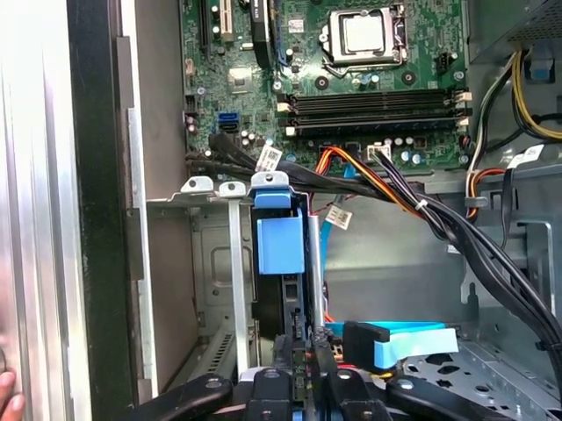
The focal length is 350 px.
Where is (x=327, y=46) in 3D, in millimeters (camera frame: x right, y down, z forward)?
(40, -145, 298)

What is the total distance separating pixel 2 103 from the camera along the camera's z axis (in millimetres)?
323

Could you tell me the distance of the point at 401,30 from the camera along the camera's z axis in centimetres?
29.7

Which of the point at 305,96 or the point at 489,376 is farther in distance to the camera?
the point at 305,96

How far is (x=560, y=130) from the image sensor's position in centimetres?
30.3

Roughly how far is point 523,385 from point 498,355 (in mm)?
56

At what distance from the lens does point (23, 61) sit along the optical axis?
323 mm

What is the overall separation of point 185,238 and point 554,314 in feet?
0.874

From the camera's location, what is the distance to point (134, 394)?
0.148m

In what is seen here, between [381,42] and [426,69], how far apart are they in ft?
0.149

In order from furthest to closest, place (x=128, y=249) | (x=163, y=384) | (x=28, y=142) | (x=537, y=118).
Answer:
(x=28, y=142) > (x=537, y=118) > (x=163, y=384) > (x=128, y=249)

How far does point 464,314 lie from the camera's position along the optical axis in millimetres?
316

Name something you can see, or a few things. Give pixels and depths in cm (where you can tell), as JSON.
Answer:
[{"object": "blue flat cable", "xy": [408, 340]}, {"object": "disk", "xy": [278, 299], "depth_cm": 16.7}]

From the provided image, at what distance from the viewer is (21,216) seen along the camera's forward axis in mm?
324

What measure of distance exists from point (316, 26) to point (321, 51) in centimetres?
2.2

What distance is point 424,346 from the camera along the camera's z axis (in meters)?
0.117

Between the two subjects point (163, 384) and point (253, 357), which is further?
point (163, 384)

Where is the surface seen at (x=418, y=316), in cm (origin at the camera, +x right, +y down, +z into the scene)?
(12.6, 9.3, 31.7)
